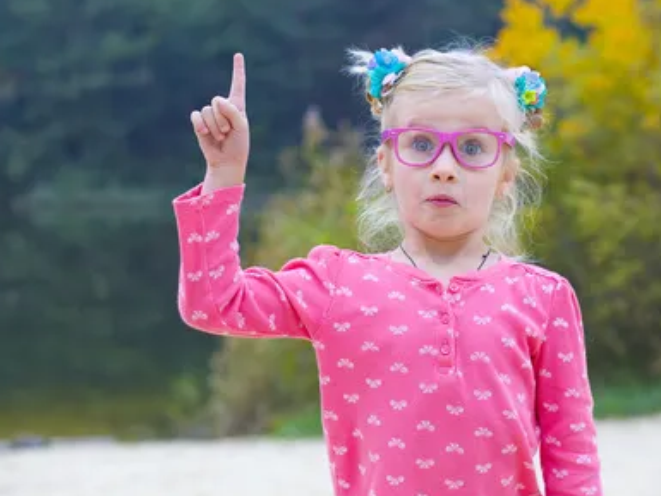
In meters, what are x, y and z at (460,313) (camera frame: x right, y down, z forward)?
(0.19, 0.10, 1.86)

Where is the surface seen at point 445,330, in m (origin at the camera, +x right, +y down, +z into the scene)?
(0.17, 0.12, 1.84)

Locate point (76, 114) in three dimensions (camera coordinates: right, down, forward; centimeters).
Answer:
(-792, -417, 3999)

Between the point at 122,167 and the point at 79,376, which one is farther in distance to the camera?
the point at 122,167

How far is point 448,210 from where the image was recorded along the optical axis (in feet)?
6.29

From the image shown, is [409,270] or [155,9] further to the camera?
[155,9]

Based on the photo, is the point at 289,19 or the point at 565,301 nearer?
the point at 565,301

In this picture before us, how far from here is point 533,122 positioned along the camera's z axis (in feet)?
6.83

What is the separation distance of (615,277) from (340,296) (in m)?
6.90

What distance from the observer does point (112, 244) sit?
81.9 feet

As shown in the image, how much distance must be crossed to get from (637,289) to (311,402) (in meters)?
2.46

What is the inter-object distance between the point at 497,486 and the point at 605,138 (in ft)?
23.9

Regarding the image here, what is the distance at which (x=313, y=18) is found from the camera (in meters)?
41.6

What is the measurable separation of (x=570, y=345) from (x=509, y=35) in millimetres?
7887

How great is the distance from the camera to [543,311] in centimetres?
192

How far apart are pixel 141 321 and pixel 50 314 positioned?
59.0 inches

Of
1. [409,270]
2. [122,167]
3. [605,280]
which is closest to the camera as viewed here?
[409,270]

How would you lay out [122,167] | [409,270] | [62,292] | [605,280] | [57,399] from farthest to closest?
[122,167] > [62,292] > [57,399] > [605,280] > [409,270]

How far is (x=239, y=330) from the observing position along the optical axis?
6.04ft

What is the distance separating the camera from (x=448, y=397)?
1.83 m

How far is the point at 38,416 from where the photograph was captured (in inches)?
419

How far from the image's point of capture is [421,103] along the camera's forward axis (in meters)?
1.93

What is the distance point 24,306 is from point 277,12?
25.7 m
